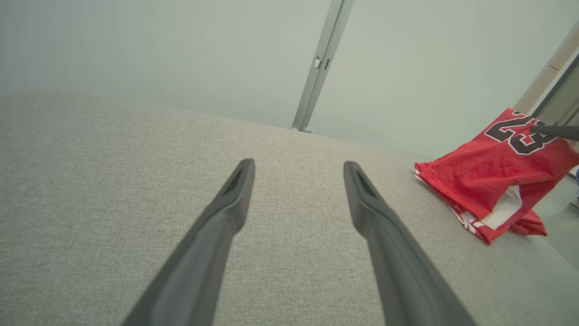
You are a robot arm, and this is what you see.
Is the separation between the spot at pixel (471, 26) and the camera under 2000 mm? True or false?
true
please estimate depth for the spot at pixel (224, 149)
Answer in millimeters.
around 333 mm
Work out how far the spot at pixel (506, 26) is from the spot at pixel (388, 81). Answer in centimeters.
around 47.1 cm
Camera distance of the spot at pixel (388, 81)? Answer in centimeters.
around 78.9 cm
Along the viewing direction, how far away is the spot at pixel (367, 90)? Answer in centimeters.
around 79.3 cm
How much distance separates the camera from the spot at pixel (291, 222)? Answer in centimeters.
around 25.4 cm
